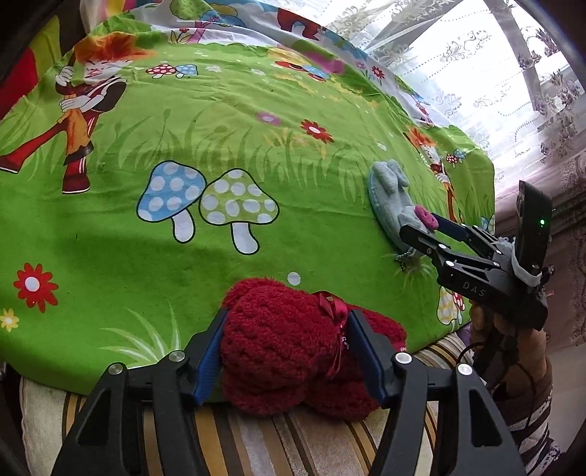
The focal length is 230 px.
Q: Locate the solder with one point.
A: The camera can't see the solder from here.
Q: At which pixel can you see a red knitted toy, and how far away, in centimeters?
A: [278, 347], 9 centimeters
